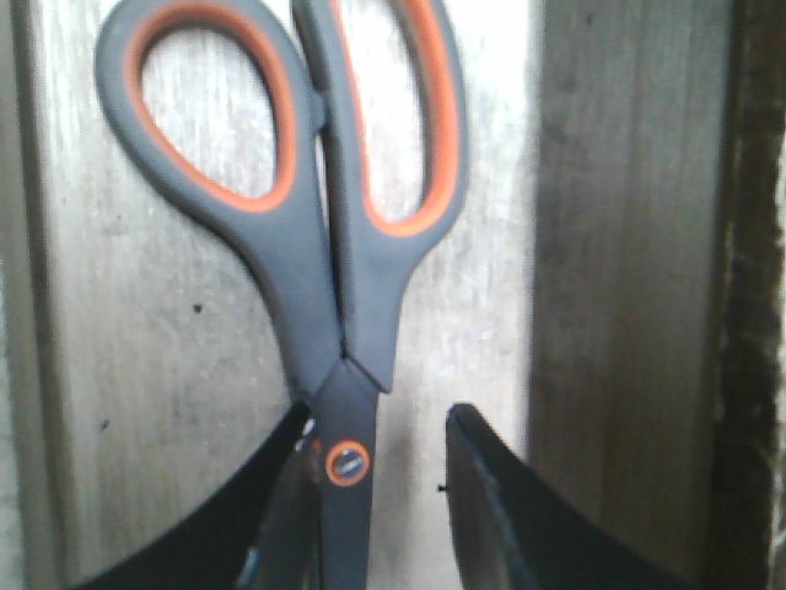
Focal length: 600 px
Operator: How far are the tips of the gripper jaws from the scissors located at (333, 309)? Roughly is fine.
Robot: Distance is 3 centimeters.
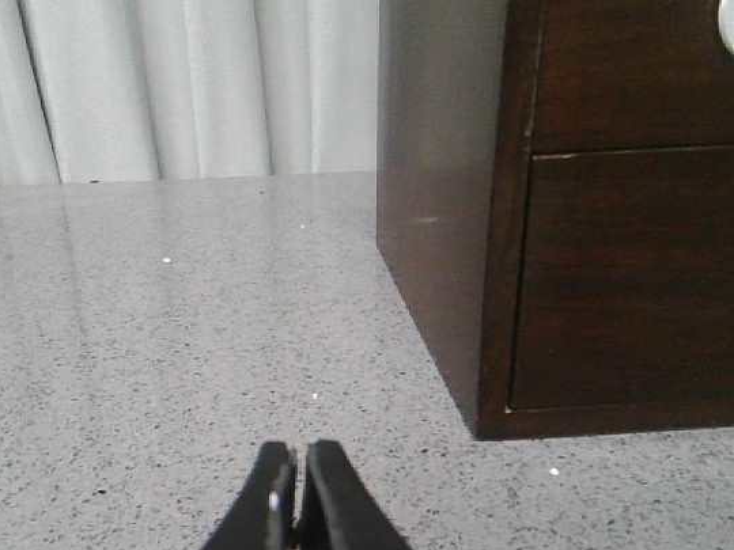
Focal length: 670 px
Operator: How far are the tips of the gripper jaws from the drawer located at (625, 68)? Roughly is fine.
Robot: Distance is 18 centimeters.
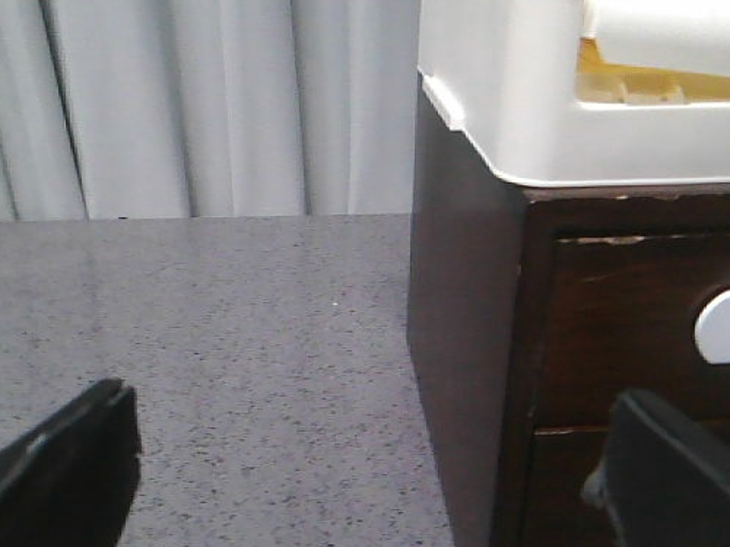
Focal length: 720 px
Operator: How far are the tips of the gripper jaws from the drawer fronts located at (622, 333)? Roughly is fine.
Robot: Distance is 17 centimeters.
